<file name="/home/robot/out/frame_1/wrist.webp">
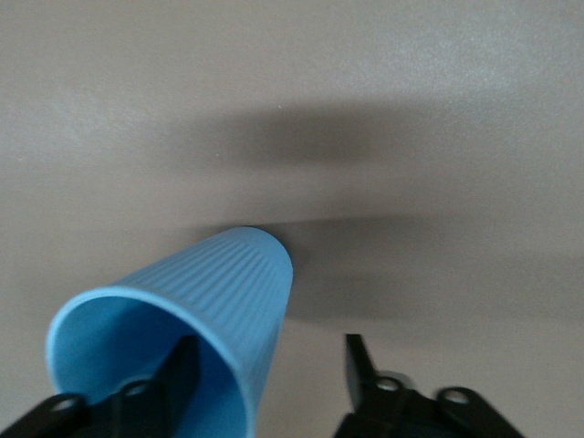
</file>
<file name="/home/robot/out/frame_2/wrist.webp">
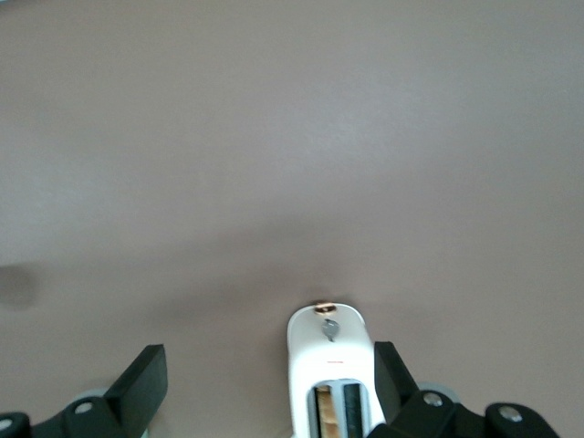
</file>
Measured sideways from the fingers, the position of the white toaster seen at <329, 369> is 2.4 inches to the right.
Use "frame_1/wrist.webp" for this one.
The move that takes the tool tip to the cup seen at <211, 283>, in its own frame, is 0.8 inches to the left, 1.5 inches up and 1.0 inches back.
